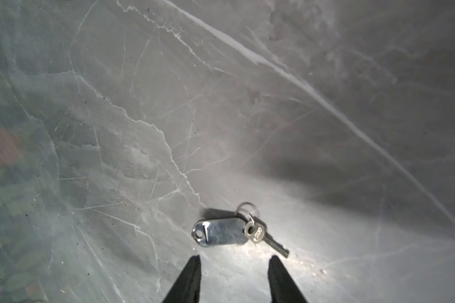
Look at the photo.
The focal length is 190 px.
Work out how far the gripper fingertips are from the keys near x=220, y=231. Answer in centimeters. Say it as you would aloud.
six centimetres
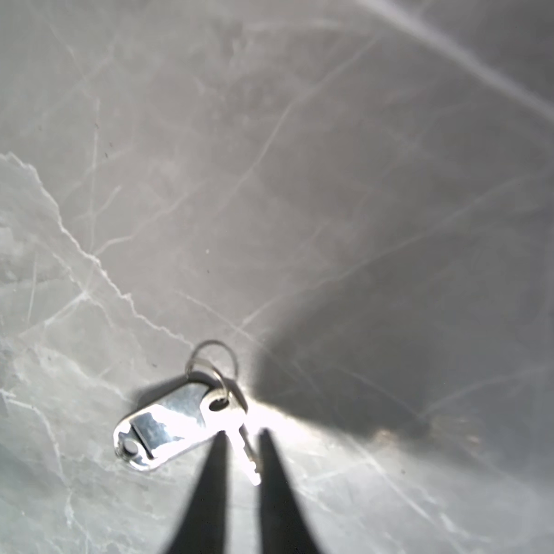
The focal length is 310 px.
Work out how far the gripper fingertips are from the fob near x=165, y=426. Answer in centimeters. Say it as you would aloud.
four centimetres
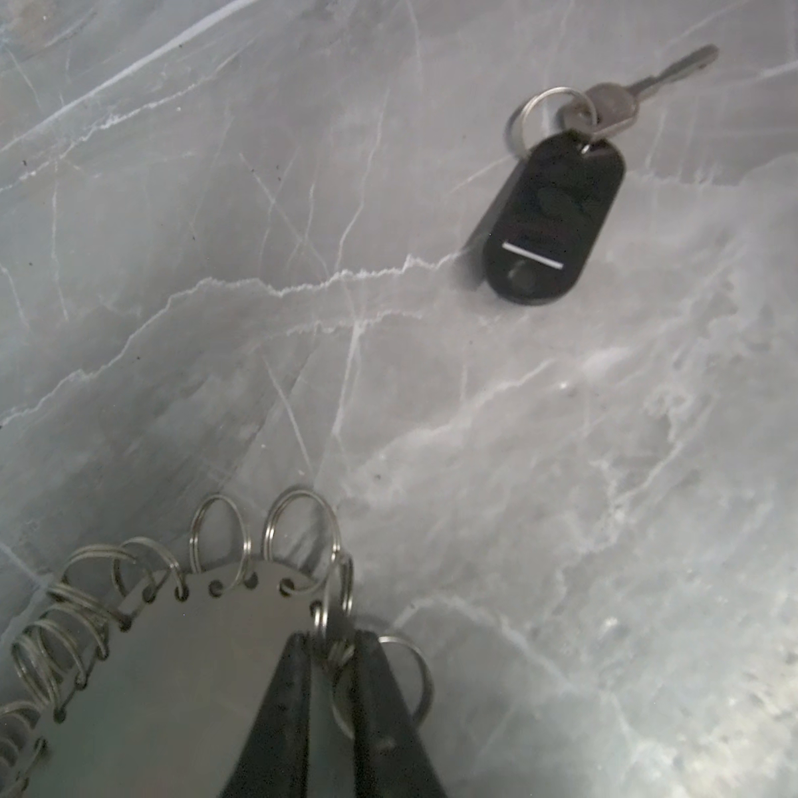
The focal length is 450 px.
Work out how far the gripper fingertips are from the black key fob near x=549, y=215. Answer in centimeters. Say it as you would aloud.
eleven centimetres
